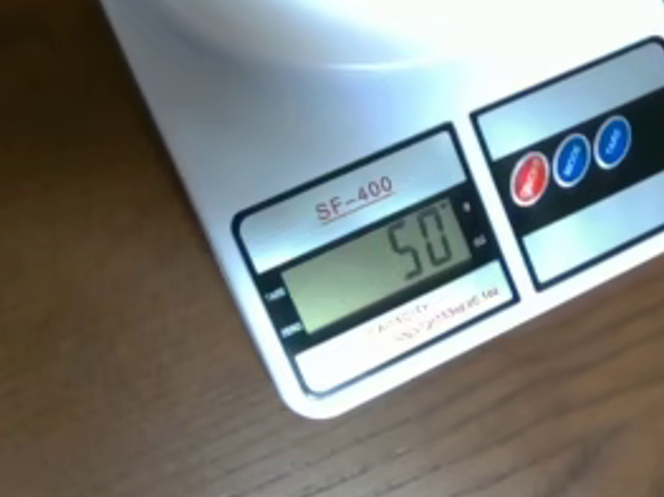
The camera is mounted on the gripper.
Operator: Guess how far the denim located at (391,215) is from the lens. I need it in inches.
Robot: Can't see any denim.
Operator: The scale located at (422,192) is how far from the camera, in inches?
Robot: 9.0
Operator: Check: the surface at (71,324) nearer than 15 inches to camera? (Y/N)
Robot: Y.
